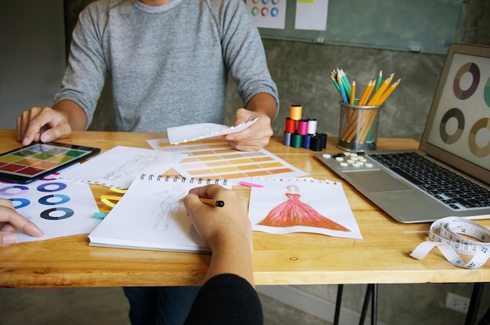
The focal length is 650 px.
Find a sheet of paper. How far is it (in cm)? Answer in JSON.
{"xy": [225, 160], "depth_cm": 118.7}
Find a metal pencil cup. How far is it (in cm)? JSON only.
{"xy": [358, 127], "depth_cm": 126.4}
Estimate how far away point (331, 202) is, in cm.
101.7
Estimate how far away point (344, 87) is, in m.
1.284
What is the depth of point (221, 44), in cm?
153.3
